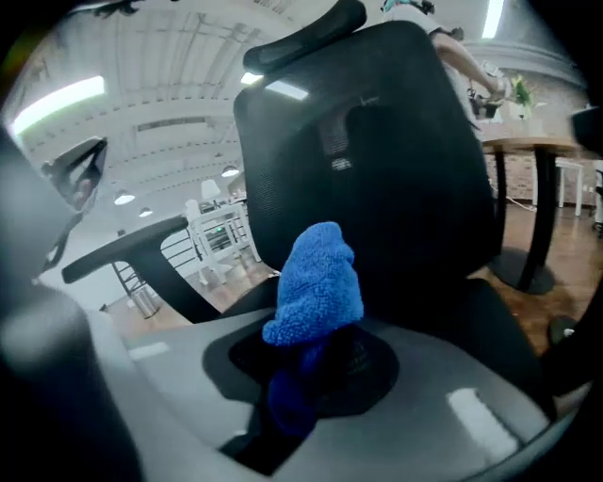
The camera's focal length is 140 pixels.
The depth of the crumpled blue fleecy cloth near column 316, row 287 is 7.7 cm.
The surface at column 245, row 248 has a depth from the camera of 236.3 cm.
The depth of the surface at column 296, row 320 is 6.9 cm.
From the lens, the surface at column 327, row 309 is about 7.1 cm away.
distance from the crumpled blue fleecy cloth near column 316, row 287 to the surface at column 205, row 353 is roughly 6.3 cm
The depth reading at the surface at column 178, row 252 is 185.5 cm.
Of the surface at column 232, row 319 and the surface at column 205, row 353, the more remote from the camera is the surface at column 232, row 319.
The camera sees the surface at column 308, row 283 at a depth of 8.0 cm.
